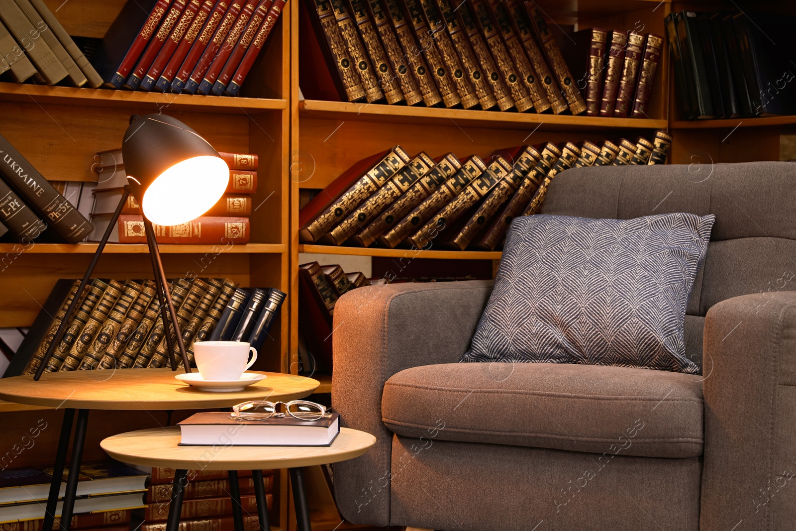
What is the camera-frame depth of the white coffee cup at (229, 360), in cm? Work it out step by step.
Edges: (194, 358), (256, 358)
True size across the line of sight ~ 9.6 cm
Size in the image = 256 - 194 = 62 px
Focal length ~ 1700 px
Depth = focal length * true size / size in the image = 1700 * 9.6 / 62 = 263.2 cm
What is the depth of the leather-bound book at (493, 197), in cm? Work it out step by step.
Edges: (536, 149), (454, 247)
True size across the line of sight ~ 26.2 cm
Size in the image = sqrt((536 - 454)**2 + (247 - 149)**2) = 128 px
Depth = focal length * true size / size in the image = 1700 * 26.2 / 128 = 348.0 cm
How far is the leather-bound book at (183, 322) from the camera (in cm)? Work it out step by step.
Edges: (206, 281), (158, 368)
True size across the line of sight ~ 18.9 cm
Size in the image = sqrt((206 - 158)**2 + (368 - 281)**2) = 99 px
Depth = focal length * true size / size in the image = 1700 * 18.9 / 99 = 324.5 cm
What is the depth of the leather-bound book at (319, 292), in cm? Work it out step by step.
Edges: (299, 265), (331, 323)
True size across the line of sight ~ 13.1 cm
Size in the image = sqrt((331 - 299)**2 + (323 - 265)**2) = 66 px
Depth = focal length * true size / size in the image = 1700 * 13.1 / 66 = 337.4 cm
